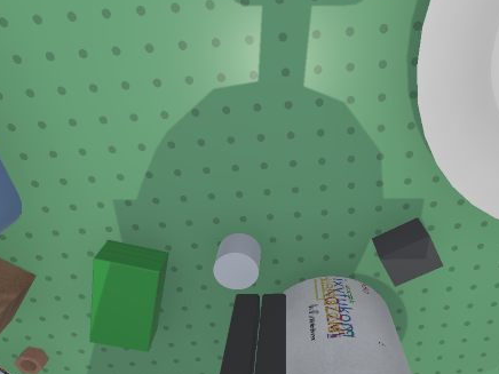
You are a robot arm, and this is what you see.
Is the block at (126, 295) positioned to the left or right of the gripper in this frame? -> Looks like left.
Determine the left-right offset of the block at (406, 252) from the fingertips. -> It comes to 6.2cm right.
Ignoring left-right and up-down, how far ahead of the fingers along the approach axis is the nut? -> Approximately 4.1cm.
